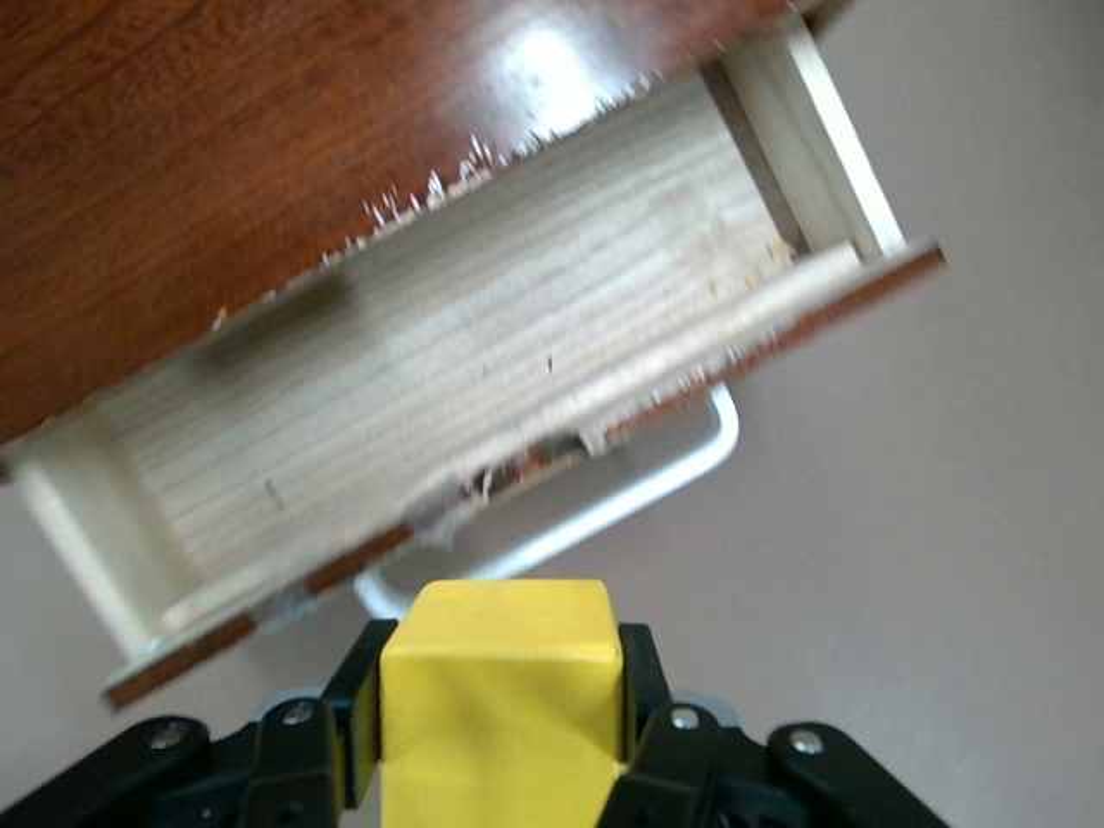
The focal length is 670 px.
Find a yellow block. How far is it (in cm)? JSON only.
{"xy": [501, 671], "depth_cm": 13.5}
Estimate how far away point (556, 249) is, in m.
0.287
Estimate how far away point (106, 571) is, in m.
0.238
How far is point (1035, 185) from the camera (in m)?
0.417
